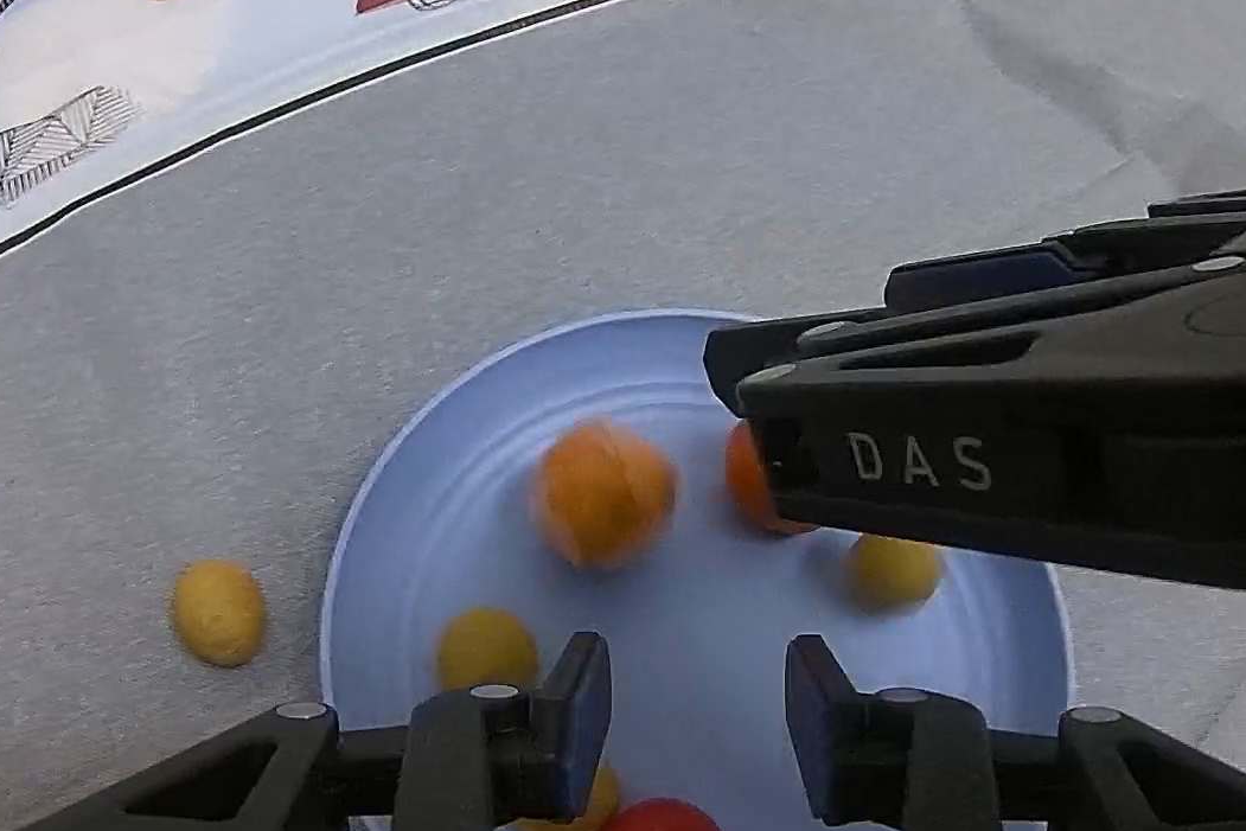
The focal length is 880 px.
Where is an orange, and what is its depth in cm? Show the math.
Position in the image: (604, 480)
Endpoints: (551, 544), (651, 444)
Size in pixels = sqrt((651 - 551)^2 + (544 - 444)^2) = 141 px
Actual size: about 3.7 cm
Distance = focal length * actual size / size in pixels = 880 * 3.7 / 141 = 23.1 cm
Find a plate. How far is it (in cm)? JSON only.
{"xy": [439, 535], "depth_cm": 22.7}
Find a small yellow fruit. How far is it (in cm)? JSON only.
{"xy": [215, 599], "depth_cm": 20.1}
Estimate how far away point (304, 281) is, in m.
0.272
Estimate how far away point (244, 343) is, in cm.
25.6
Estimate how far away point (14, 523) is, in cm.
20.8
